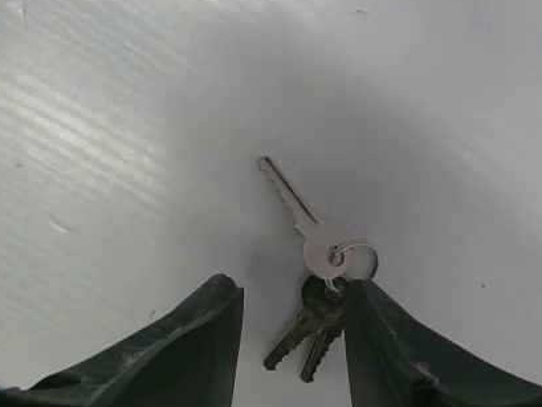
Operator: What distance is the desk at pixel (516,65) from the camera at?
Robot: about 155 mm
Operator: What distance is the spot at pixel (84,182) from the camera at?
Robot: about 157 mm
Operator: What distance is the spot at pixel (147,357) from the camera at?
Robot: about 83 mm
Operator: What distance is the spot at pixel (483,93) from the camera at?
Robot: about 157 mm
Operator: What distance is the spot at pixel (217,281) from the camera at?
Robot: about 133 mm
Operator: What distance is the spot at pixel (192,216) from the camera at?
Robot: about 162 mm
